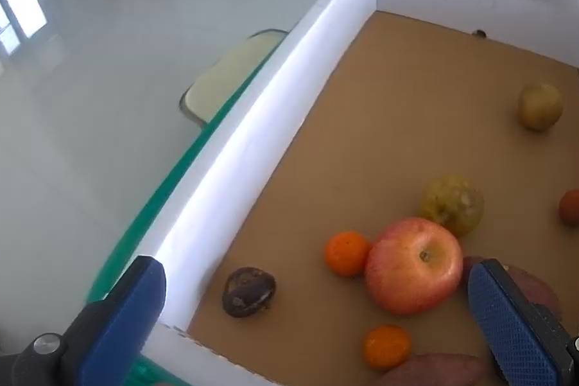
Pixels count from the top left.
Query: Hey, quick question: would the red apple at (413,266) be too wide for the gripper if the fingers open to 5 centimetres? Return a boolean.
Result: True
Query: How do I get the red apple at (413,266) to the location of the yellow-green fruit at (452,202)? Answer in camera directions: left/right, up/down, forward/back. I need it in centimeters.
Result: 3.7 centimetres to the right, 3.5 centimetres up and 3.5 centimetres forward
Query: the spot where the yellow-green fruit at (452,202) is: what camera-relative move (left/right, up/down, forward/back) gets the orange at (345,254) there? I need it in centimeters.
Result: 7.6 centimetres to the right, 3.6 centimetres up and 0.4 centimetres back
